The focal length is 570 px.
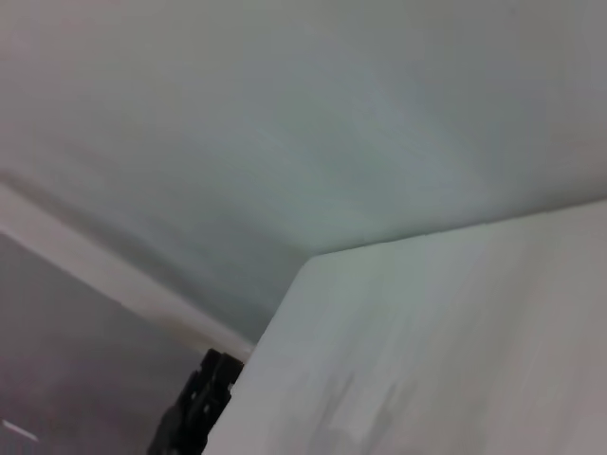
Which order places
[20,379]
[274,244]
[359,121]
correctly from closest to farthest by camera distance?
[359,121] → [274,244] → [20,379]

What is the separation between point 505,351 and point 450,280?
11.0 centimetres

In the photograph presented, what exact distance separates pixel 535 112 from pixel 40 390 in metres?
1.324

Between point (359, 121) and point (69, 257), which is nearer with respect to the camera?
point (359, 121)

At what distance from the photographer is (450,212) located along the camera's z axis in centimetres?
55.1

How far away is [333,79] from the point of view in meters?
0.463

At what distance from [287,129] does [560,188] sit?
0.816 feet

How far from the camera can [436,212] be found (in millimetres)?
562

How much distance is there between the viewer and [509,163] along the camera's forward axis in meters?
0.454

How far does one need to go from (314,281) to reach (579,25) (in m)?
0.478

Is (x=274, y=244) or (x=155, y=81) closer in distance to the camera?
(x=155, y=81)

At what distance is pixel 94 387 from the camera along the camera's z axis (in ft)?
4.661

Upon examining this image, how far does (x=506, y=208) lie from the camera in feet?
1.646

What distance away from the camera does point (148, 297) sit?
4.669 ft

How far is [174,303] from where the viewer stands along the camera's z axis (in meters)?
1.429

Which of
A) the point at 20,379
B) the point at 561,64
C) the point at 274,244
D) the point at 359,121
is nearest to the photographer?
the point at 561,64

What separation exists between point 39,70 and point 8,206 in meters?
0.633

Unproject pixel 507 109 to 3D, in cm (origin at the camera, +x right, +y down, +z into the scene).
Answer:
(13.9, -8.4, 40.7)

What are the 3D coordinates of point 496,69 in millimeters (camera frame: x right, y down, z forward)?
(123, -105, 382)

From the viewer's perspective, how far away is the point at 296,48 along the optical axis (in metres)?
0.451

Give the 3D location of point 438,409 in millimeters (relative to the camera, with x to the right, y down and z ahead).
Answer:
(95, 133, 425)

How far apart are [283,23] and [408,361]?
29.1 centimetres
